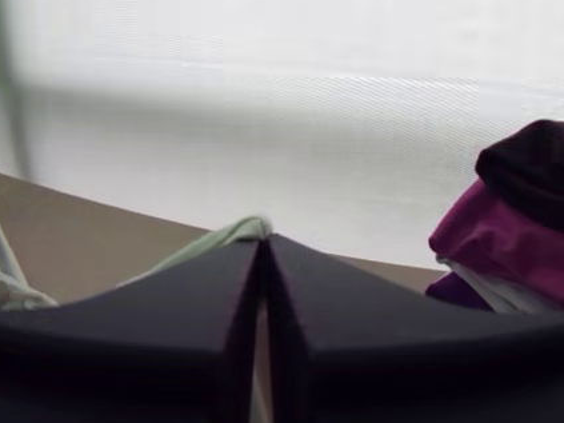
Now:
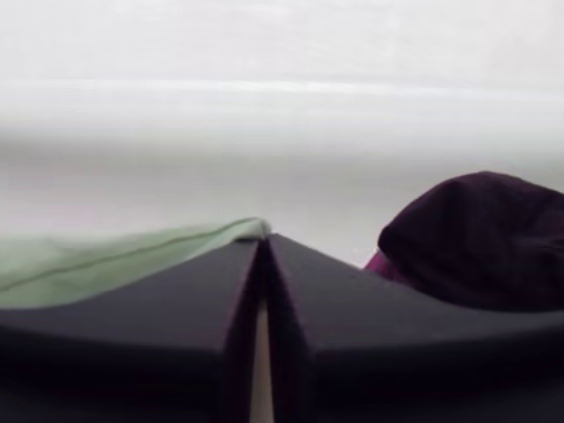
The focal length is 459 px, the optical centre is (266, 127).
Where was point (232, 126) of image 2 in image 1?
[340, 102]
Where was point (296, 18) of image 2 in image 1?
[406, 5]
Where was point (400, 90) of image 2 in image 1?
[491, 79]
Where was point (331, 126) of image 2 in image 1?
[429, 109]
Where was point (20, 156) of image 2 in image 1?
[129, 120]
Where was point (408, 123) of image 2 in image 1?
[497, 112]
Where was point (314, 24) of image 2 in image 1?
[420, 12]
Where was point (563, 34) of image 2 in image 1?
out of view
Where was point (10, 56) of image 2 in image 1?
[139, 22]
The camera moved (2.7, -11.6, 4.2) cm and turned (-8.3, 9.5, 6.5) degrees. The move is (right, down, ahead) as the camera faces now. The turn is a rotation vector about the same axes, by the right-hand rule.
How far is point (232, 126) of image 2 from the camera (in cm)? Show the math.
In image 1: (340, 102)
Lens distortion: small
Without the rotation = (340, 102) rotated by (8.3, -9.5, -6.5) degrees = (257, 31)
Parallax in y = 31 − 126 = -95 px
Pixels from centre = 31 − 127 = -96 px
Depth = (focal length × move down − pixels from centre × move ahead) / parallax = (459 × (-11.6) − (-96) × 4.2) / (-95) = (-5324.4 − (-403.2)) / (-95) = -4921.2 / (-95) = 51.8 cm
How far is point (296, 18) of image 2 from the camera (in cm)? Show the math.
In image 1: (406, 5)
Lens distortion: too large to triangulate
Depth ≈ 44.8 cm
